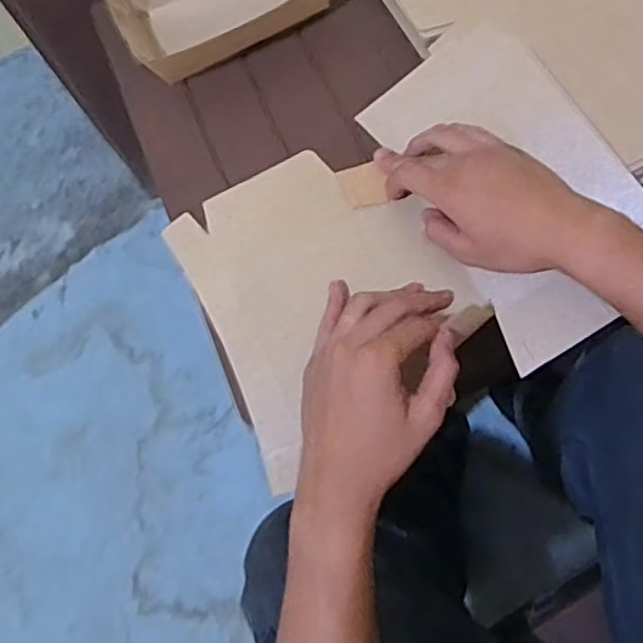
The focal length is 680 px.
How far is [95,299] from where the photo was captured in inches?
48.52

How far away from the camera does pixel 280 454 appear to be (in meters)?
0.483

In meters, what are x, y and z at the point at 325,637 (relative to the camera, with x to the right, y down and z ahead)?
(0.008, 0.166, 0.400)

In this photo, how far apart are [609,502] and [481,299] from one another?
8.37 inches

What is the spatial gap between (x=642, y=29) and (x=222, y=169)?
1.215ft

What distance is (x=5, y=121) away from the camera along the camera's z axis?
4.566 ft

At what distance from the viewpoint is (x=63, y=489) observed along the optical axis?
114.0 centimetres

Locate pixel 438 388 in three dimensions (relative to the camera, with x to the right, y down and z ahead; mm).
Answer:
(78, 38, 429)

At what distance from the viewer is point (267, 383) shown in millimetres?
504

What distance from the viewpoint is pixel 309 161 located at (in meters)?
0.557

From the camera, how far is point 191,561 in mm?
1088

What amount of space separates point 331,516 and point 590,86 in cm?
37.9

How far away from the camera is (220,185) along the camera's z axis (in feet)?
1.851

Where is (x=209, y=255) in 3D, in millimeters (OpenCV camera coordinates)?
(-82, -57, 547)

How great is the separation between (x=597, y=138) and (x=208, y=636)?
89.9cm

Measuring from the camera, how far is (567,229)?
0.416m
